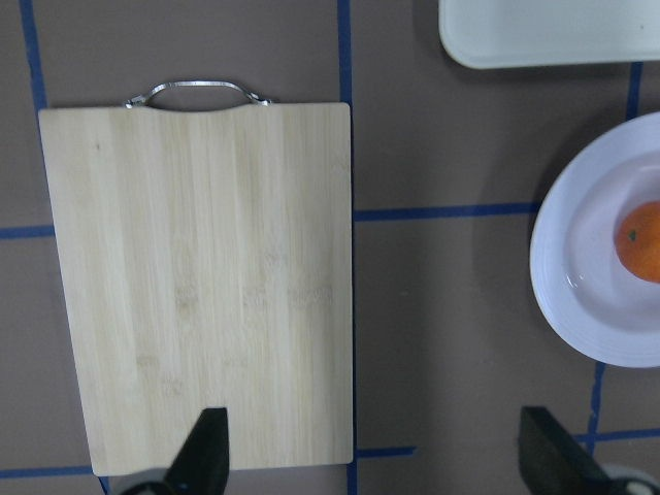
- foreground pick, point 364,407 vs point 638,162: Point 638,162.
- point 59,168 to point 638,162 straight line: 46.9cm.
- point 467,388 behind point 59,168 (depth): 7.5cm.
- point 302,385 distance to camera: 43.2cm.
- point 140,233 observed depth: 39.3cm.
